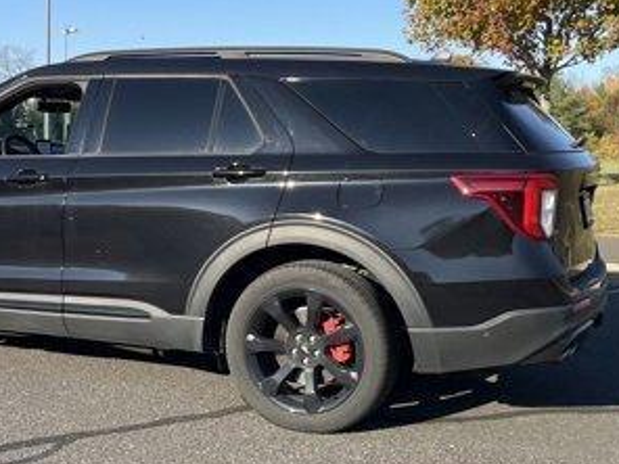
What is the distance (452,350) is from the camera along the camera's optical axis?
4.53 m

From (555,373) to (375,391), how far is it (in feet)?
6.00

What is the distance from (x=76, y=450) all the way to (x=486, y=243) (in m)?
2.05

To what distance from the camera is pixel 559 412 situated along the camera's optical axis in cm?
520

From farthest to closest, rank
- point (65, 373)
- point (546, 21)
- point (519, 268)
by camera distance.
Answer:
point (546, 21)
point (65, 373)
point (519, 268)

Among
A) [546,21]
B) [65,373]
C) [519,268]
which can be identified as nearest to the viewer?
[519,268]

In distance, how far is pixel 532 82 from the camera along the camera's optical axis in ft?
17.8

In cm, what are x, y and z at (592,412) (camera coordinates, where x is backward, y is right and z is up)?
(-522, 144, -93)

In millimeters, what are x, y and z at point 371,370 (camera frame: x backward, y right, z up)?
(-4542, 277, -635)

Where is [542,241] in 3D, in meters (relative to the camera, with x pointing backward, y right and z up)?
(-4.58, 1.05, -0.04)

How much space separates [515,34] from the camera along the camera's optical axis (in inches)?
703

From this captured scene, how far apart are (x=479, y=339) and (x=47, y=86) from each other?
8.82 feet

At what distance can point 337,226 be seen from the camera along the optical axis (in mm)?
4567

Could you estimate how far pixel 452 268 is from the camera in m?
4.48

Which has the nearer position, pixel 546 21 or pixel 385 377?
pixel 385 377

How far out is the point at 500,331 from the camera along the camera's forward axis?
178 inches

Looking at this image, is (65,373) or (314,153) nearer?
(314,153)

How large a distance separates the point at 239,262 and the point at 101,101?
121cm

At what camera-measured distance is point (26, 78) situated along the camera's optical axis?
530 centimetres

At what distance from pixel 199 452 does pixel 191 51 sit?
2.17 meters

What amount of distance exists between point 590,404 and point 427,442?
3.90 feet

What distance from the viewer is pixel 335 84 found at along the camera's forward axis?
4.81 m
